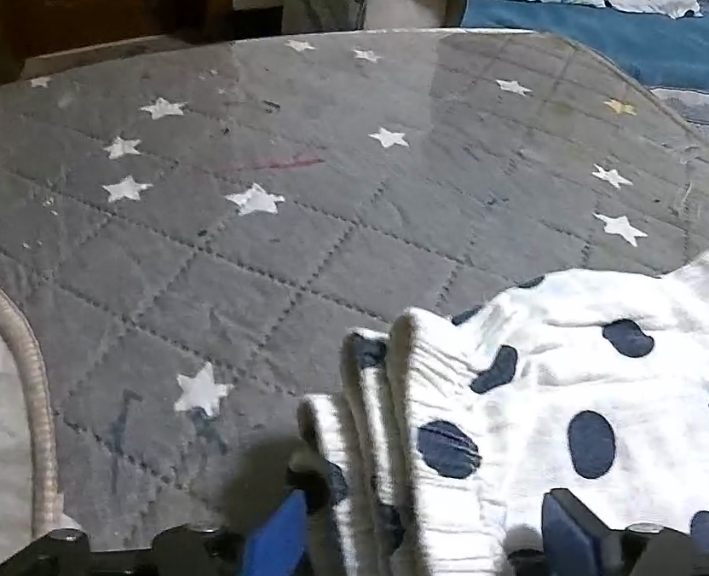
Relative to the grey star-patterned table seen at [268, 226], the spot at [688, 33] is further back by 1.46 metres.
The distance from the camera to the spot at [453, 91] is 0.43 metres.
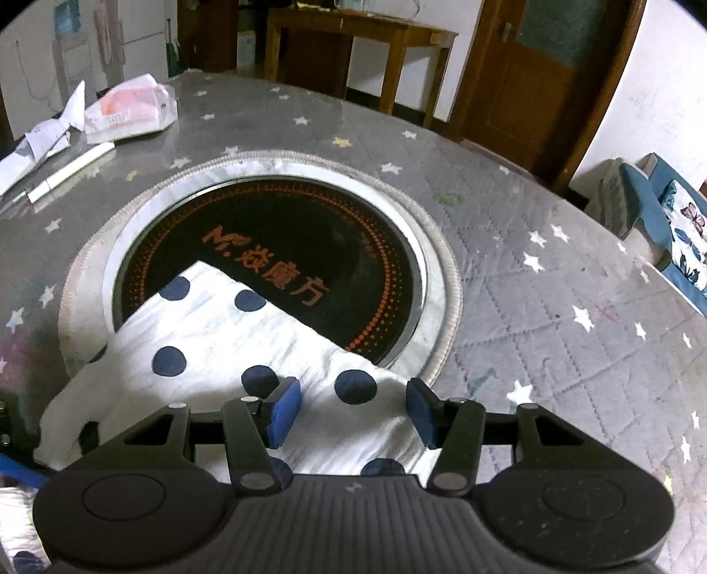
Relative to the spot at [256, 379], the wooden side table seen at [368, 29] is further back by 0.86 metres.
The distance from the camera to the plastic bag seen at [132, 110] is 0.28 metres.
